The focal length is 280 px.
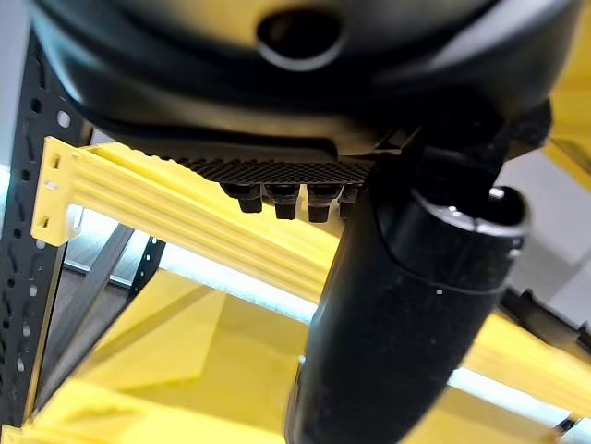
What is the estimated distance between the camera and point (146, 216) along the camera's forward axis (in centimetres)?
24.8

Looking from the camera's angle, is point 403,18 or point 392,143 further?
point 392,143

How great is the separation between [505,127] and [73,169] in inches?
11.87

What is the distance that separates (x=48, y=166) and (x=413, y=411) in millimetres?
315

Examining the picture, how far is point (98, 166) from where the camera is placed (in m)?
0.236

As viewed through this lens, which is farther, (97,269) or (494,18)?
(97,269)

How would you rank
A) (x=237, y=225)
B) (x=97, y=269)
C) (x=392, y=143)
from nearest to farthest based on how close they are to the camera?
(x=392, y=143) < (x=237, y=225) < (x=97, y=269)

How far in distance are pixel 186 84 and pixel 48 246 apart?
324mm

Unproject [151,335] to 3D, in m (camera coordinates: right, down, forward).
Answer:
(-0.294, 0.192, 0.526)

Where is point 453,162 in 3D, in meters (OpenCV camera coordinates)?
(0.032, -0.016, 0.062)

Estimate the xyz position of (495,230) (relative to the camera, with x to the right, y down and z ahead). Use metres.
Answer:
(0.040, 0.000, 0.060)

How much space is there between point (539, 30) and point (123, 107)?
0.077 metres

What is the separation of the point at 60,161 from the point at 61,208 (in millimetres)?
44

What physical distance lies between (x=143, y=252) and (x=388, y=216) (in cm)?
87.4

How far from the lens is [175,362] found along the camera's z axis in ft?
1.645

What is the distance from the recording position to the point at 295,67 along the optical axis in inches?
1.99

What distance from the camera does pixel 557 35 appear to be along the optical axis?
4.8 cm

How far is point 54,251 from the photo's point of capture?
0.906ft

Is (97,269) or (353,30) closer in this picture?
(353,30)

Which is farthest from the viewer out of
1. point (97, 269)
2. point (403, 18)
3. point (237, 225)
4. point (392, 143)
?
point (97, 269)

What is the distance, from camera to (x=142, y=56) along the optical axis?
47 mm

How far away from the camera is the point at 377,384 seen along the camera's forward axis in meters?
0.080

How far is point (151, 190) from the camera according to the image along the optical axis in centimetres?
23.9
